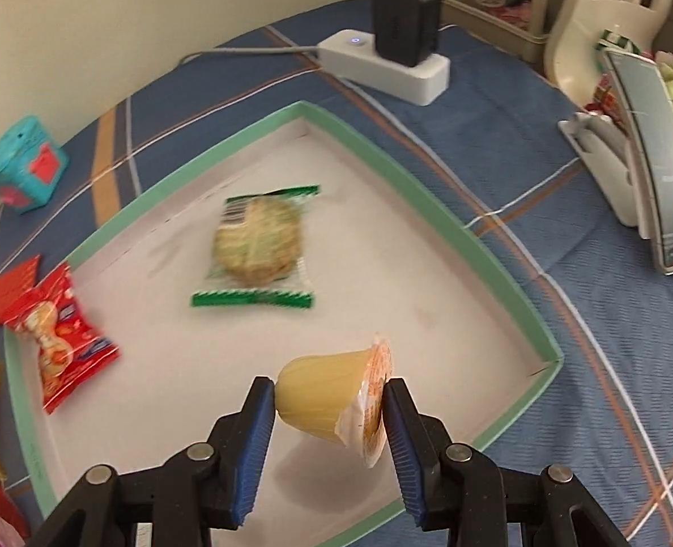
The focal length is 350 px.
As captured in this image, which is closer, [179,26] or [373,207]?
[373,207]

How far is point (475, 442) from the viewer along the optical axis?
5.15 inches

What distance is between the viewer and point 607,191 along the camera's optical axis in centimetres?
20.0

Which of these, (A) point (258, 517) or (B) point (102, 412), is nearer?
(A) point (258, 517)

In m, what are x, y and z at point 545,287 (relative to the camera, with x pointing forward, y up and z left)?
(0.173, -0.006, -0.119)

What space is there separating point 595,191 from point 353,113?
0.651ft

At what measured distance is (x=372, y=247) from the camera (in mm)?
198

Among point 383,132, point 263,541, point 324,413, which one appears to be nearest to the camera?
point 324,413

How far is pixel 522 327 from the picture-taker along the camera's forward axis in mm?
152

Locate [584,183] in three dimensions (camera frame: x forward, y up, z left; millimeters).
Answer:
(208, 70, -187)

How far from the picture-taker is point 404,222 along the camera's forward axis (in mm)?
203

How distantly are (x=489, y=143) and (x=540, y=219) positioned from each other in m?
0.073

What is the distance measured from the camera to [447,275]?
0.185 metres

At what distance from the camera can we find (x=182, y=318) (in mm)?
192

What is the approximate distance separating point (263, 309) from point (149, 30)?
38.1cm

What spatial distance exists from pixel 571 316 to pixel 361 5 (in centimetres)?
46.3

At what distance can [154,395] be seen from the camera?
17.2 cm

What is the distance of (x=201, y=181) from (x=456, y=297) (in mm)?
183

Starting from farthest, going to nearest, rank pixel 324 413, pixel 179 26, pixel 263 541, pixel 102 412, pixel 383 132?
pixel 179 26 > pixel 383 132 > pixel 102 412 > pixel 263 541 > pixel 324 413

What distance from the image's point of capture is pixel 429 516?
0.198ft

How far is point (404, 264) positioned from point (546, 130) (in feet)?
0.611

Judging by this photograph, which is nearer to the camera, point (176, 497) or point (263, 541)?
point (176, 497)

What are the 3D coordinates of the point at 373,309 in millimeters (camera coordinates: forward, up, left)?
(182, -19, -20)
